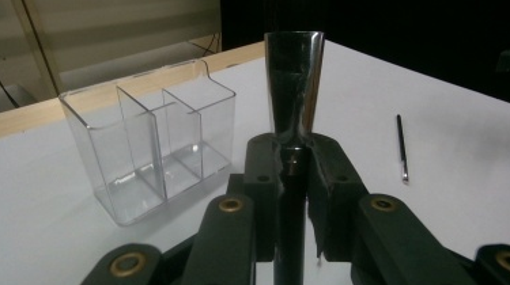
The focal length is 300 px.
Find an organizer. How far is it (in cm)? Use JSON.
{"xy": [151, 126], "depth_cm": 21.3}
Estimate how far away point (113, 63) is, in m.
1.525
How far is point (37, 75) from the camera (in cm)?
124.3
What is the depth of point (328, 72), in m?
0.549
